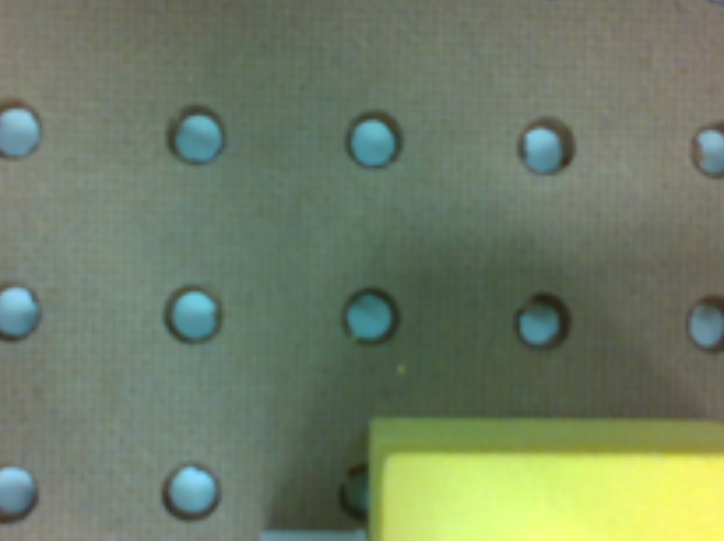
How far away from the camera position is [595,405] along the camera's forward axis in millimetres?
155

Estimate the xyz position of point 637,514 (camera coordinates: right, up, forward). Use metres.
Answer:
(0.030, -0.027, 0.119)

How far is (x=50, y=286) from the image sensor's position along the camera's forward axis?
14.6 cm

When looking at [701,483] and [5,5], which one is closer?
[701,483]

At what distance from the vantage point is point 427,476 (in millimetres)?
119

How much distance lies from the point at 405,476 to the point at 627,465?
24mm

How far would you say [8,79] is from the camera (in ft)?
0.477

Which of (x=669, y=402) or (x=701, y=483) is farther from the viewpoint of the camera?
(x=669, y=402)

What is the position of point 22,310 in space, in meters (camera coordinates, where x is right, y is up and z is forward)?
(-0.047, -0.006, 0.147)

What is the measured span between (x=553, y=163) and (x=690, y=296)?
0.027 m

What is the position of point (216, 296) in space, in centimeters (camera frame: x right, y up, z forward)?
(-2.0, -0.4, 14.9)

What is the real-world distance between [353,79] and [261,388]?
0.045m

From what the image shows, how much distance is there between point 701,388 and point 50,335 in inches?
3.62

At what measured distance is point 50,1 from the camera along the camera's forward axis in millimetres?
146

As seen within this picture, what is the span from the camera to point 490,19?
0.504 feet

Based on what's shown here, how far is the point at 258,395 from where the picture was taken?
0.149m

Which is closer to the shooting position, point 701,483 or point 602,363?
point 701,483

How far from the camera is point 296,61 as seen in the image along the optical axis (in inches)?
5.91

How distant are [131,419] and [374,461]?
36 millimetres

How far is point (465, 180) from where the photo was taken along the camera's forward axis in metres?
0.153

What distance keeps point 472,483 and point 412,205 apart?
1.84 inches
